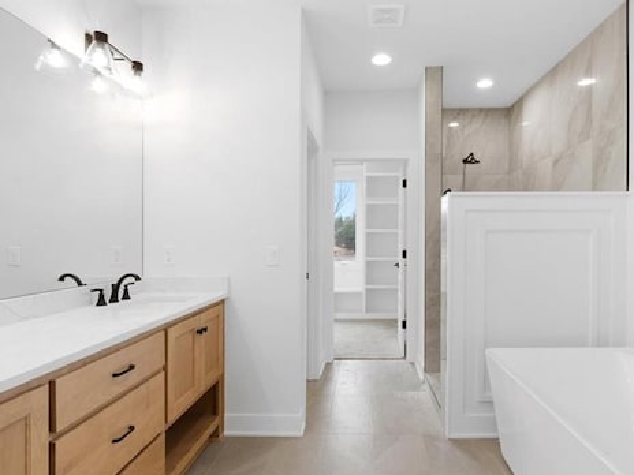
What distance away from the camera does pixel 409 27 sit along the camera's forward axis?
2938 millimetres

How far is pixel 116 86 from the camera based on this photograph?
253cm

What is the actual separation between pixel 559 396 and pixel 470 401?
1.92ft

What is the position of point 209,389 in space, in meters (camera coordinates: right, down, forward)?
(-0.64, 0.93, 2.60)

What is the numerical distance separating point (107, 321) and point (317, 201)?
2.36m

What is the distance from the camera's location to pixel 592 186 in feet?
9.51

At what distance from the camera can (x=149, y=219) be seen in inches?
109

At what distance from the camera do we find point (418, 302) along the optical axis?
13.3ft

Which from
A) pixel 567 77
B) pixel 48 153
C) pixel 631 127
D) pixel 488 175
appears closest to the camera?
pixel 48 153

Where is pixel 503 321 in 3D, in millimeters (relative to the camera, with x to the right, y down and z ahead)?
(1157, 521, 2565)

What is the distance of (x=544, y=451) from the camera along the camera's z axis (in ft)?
5.33

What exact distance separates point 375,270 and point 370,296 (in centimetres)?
40

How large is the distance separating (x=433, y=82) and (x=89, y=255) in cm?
288

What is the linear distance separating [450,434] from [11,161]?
8.79 feet

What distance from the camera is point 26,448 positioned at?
3.74 feet

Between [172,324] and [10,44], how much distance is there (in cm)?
134

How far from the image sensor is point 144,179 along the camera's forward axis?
279 centimetres

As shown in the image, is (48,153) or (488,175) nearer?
(48,153)

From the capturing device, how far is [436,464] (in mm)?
2257

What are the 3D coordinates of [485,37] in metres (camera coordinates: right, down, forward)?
(1.23, -1.45, 3.07)

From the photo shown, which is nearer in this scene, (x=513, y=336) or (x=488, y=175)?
(x=513, y=336)

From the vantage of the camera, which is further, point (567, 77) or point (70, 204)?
point (567, 77)

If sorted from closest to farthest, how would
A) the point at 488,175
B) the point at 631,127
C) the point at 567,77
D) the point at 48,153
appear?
the point at 48,153 → the point at 631,127 → the point at 567,77 → the point at 488,175
